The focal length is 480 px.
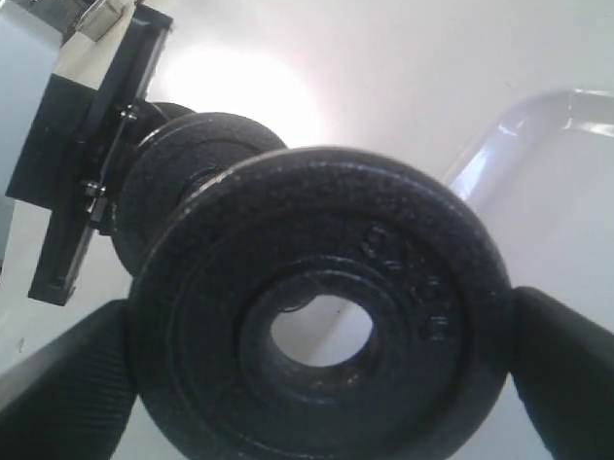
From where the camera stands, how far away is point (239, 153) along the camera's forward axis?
0.765ft

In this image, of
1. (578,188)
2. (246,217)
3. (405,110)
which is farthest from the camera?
(405,110)

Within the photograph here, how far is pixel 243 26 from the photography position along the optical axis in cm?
57.8

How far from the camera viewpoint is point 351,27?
41.8 cm

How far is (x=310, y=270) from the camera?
9.3 cm

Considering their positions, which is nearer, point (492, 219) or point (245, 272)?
point (245, 272)

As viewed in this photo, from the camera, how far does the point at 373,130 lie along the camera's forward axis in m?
0.319

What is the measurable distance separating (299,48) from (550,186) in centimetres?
29.9

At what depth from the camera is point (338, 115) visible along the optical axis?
35.3cm

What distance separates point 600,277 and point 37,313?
51.0 centimetres

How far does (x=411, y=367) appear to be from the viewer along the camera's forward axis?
0.099 m

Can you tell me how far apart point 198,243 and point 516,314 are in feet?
0.215

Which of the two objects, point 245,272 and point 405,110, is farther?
point 405,110

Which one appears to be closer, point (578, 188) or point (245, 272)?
point (245, 272)

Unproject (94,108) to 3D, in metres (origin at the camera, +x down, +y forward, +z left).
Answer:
(-0.061, 0.239, 0.106)

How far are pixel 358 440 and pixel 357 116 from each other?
269 millimetres

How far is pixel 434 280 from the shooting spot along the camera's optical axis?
9.5 centimetres

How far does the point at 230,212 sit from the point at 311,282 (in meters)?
0.021

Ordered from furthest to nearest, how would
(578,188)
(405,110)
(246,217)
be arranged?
(405,110)
(578,188)
(246,217)

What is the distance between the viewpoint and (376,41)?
1.258 feet

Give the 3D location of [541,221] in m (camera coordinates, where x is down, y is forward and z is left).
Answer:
(-0.004, 0.218, -0.106)

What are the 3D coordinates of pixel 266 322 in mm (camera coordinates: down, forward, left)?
(18, 95, 8)
